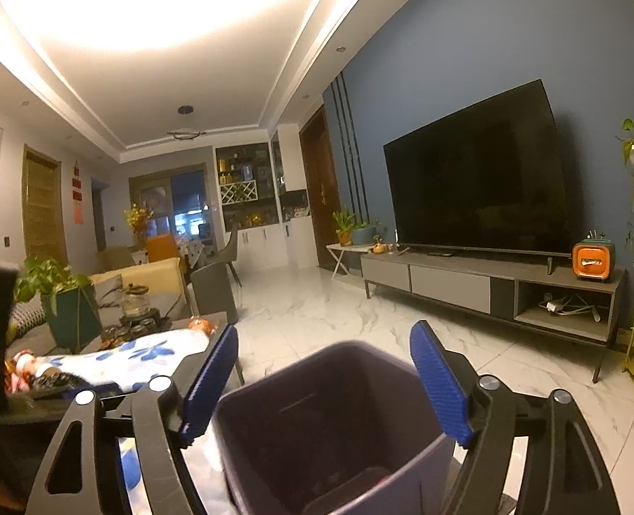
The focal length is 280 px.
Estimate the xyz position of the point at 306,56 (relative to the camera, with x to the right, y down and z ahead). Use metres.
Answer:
(-0.128, -2.232, 2.554)

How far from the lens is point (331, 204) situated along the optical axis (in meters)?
3.936

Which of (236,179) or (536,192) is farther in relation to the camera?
(236,179)

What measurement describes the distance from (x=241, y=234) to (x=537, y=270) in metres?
4.570

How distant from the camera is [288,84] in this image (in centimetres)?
321.6

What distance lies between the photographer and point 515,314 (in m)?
1.014

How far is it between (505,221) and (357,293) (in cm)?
159.1

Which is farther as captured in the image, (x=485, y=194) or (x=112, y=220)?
(x=112, y=220)

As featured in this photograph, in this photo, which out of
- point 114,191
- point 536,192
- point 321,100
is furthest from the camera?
point 114,191

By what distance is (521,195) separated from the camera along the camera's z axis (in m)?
1.092

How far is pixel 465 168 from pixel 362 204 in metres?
1.597

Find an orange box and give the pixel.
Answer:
(591,261)

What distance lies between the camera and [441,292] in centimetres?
147.9

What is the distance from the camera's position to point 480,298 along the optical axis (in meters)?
1.204

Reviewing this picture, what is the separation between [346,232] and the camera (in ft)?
9.081

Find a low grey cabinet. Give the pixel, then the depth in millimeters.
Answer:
(451, 286), 1393 millimeters

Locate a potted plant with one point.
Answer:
[65,305]

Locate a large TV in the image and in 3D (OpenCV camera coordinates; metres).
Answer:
[479, 177], at (0.900, -0.444, 1.331)

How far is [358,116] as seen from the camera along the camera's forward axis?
2649 mm

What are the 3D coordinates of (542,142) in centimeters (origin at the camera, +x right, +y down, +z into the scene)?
(102.1, -52.4, 89.2)

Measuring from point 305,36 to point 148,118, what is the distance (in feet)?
8.309

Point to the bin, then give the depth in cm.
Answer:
(324,418), 37.9 cm
